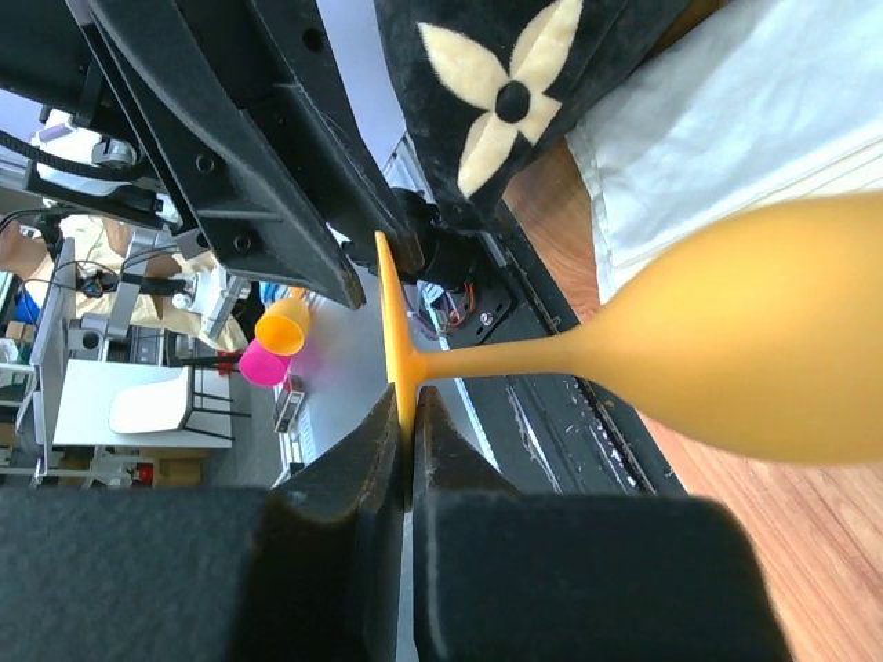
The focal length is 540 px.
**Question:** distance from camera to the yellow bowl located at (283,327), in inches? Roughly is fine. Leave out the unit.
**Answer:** 36

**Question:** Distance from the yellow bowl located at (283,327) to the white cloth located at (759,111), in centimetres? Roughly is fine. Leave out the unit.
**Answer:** 75

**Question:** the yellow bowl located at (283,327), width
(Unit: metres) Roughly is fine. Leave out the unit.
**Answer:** 0.10

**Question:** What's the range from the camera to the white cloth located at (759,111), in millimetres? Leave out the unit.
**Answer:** 362

